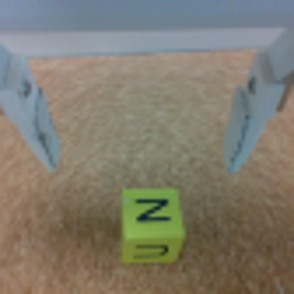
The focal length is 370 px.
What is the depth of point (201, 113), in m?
0.334
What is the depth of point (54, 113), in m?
0.317
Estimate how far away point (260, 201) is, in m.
0.278
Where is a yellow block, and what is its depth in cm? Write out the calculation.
Location: (152, 232)
Opposite edges: (154, 190), (154, 260)
Size in pixels = 260 − 190 = 70 px
True size ≈ 4.3 cm
Depth = focal length × true size / size in pixels = 370 × 4.3 / 70 = 22.7 cm
